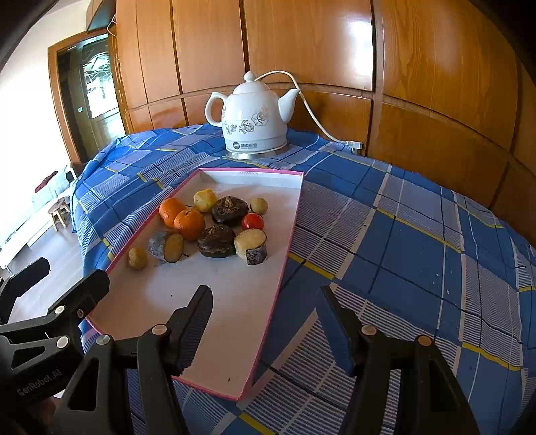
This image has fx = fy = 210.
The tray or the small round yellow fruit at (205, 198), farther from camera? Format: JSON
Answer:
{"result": "small round yellow fruit"}
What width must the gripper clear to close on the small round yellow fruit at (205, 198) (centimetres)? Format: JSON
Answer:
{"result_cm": 3.4}
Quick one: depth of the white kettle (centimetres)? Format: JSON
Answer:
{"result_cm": 37.3}
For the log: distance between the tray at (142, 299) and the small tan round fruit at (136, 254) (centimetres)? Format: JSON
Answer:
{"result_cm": 5.4}
